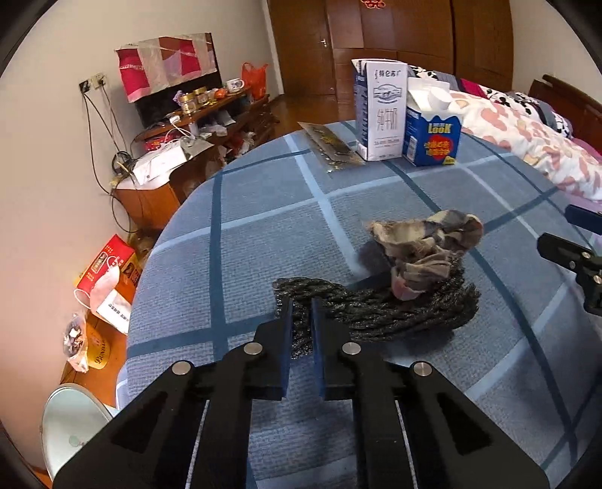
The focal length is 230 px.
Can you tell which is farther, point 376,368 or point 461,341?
point 461,341

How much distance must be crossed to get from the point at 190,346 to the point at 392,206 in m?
0.210

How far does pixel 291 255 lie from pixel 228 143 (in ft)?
4.656

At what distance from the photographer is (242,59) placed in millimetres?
2031

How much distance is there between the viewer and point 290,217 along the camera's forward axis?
0.215m

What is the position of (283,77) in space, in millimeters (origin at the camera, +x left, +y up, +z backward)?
(294, 2824, -3092)

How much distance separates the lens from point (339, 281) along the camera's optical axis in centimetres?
16.5

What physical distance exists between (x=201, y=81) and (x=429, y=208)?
1789 millimetres

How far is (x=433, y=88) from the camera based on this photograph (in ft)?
0.647

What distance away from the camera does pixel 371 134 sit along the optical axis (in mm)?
247

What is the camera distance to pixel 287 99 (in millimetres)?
3330

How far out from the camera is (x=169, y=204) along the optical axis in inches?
38.08

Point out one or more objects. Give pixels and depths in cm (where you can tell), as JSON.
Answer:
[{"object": "crumpled patterned rag", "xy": [425, 241], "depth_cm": 11.2}, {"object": "dark knitted cloth", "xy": [380, 312], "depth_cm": 11.5}, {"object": "pale bin", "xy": [72, 433]}, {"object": "red box", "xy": [104, 262], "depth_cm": 77.3}, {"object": "round blue checked table", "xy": [263, 233], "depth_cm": 20.4}, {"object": "cluttered wooden cabinet", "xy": [188, 151], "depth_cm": 90.8}]

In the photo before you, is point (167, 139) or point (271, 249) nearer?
point (271, 249)

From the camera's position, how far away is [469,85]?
97.7 centimetres

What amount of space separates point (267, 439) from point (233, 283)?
0.114 m

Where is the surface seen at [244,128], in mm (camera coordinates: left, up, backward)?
(413, 866, -1497)

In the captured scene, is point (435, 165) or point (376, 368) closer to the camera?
point (376, 368)
